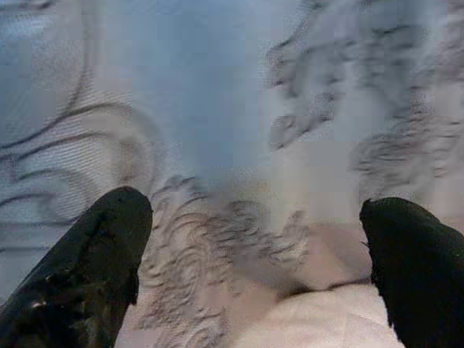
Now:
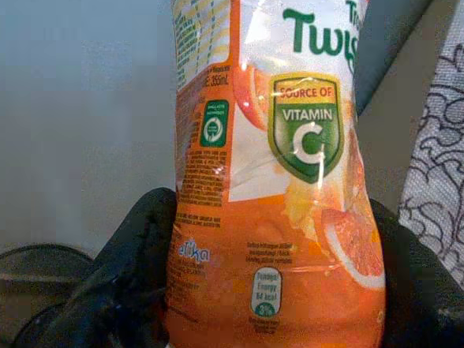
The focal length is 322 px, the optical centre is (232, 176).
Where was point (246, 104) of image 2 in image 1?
out of view
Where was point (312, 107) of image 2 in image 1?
out of view
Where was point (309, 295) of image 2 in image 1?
out of view
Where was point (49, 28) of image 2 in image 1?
out of view
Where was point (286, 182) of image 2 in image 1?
out of view
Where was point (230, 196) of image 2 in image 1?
out of view
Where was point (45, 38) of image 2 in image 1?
out of view
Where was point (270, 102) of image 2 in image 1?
out of view
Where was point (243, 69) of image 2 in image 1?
out of view
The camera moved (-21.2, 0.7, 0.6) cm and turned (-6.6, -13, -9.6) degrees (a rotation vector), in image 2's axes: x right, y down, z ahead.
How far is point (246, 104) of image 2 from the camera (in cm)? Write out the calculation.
Match in image 1: out of view, so can't triangulate
Depth by eye ≈ 6.6 cm
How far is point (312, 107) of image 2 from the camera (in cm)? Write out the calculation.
Match in image 1: out of view, so can't triangulate
Depth by eye ≈ 6.6 cm
